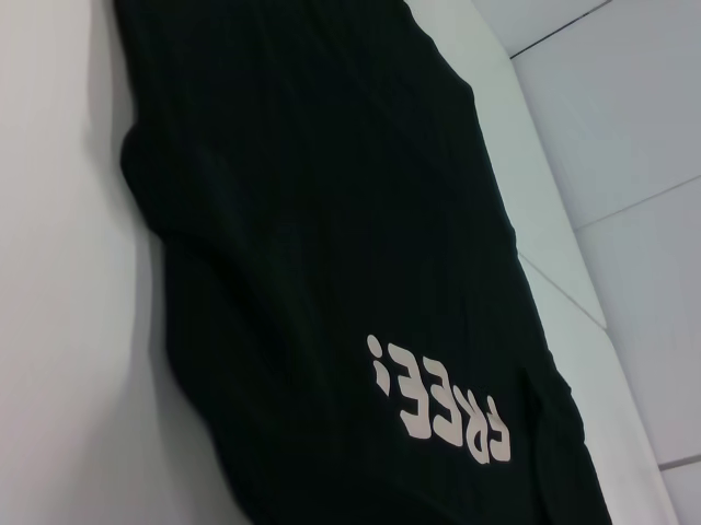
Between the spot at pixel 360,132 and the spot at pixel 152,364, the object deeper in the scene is the spot at pixel 360,132.
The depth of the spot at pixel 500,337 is 0.559 m.
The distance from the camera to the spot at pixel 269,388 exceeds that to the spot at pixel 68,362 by 0.064 m.
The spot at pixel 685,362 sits 0.950 m from the camera.
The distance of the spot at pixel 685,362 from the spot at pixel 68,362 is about 0.941 m.
